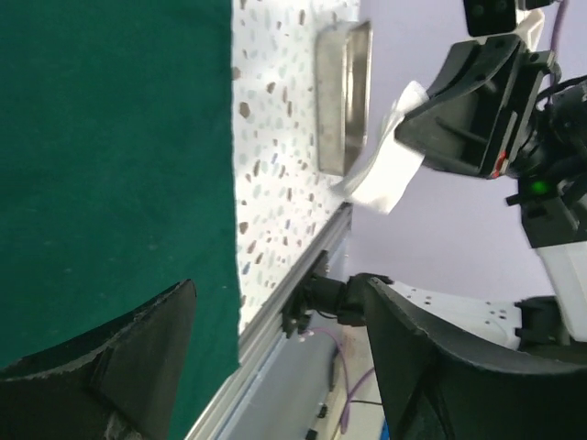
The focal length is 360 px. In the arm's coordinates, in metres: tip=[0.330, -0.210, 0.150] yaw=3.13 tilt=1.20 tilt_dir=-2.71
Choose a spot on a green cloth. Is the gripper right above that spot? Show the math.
Green cloth: pixel (116, 190)
Where the gripper would land: (56, 224)
Error right in the picture ≈ 0.043 m
Error up in the picture ≈ 0.005 m
Picture right, in the arm's axes = (cos(yaw), sin(yaw)) = (cos(3.13), sin(3.13)) = (-1.000, 0.012)
Picture up, in the arm's axes = (-sin(yaw), cos(yaw)) = (-0.012, -1.000)
Move = error right × picture right + error up × picture up = 0.043 × (-1.000, 0.012) + 0.005 × (-0.012, -1.000) = (-0.043, -0.004) m
Target = tip + move = (0.330, -0.210) + (-0.043, -0.004) = (0.287, -0.214) m
Distance to move = √((-0.043)² + (-0.004)²) = 0.043 m
Lined up (within 0.02 m)? 0.043 ≥ 0.02, so no
